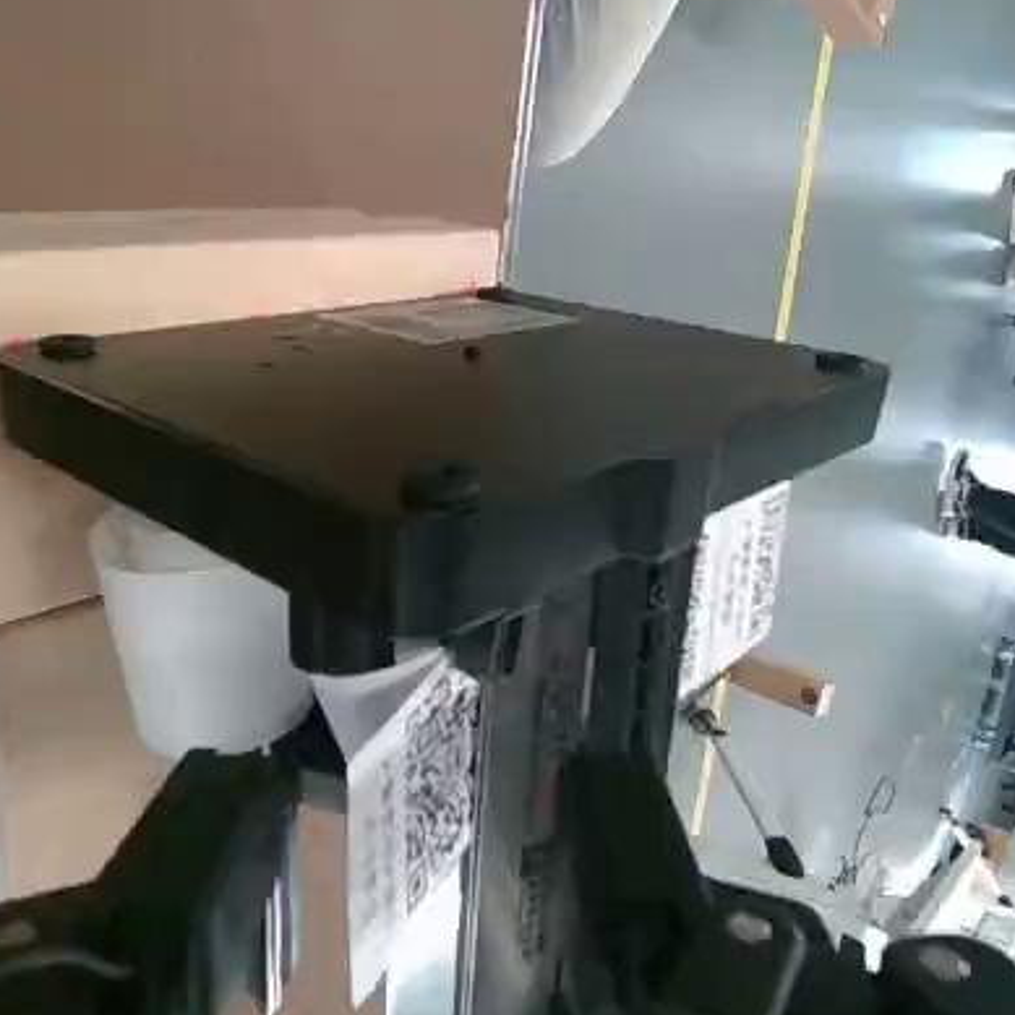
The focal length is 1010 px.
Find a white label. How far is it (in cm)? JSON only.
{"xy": [431, 322], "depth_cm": 30.8}
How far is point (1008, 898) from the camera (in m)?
4.759
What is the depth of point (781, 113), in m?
2.205
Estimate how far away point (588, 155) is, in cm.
173.2
